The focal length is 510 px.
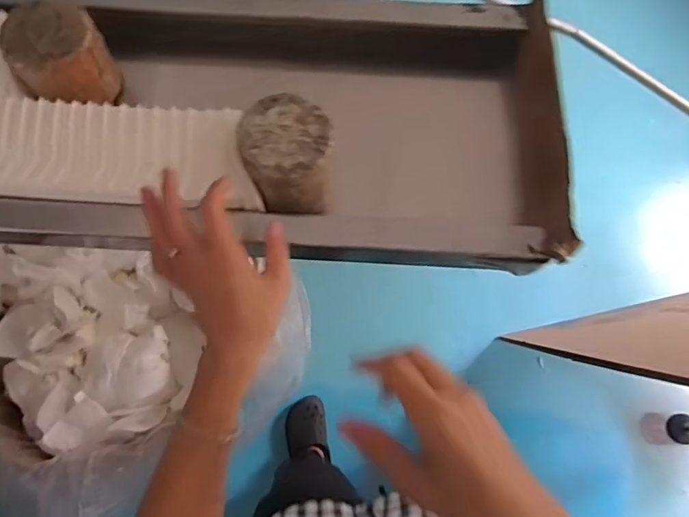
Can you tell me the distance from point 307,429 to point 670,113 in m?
1.550

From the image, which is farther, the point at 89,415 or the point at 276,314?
the point at 89,415

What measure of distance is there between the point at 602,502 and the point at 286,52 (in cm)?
141.2

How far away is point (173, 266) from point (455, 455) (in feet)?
0.860

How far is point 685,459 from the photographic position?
1.396 meters

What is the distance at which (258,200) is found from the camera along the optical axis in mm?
516

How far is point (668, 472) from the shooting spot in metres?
1.402

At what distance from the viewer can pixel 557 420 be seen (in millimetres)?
1408

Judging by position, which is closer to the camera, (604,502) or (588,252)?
(604,502)

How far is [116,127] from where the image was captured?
1.688 feet

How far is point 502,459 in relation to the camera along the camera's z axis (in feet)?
1.035

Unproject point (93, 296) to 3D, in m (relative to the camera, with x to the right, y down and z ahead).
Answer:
(-0.502, 0.076, 1.028)

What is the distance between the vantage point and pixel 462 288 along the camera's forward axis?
1.534 meters

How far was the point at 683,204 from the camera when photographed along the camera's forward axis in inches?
70.09

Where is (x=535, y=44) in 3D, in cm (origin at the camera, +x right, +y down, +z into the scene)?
(21.2, -23.7, 57.0)

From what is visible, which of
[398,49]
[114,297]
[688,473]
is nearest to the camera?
[398,49]

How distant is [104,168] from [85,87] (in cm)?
11.6

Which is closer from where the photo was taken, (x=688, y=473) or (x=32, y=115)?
(x=32, y=115)

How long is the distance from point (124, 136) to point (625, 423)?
1.450 meters

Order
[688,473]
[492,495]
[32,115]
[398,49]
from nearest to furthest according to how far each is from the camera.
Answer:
[492,495], [32,115], [398,49], [688,473]

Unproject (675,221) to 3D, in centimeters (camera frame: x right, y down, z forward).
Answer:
(116.9, -13.1, 181.6)

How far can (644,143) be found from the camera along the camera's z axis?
1799 millimetres

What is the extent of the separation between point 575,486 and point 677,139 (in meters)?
1.173
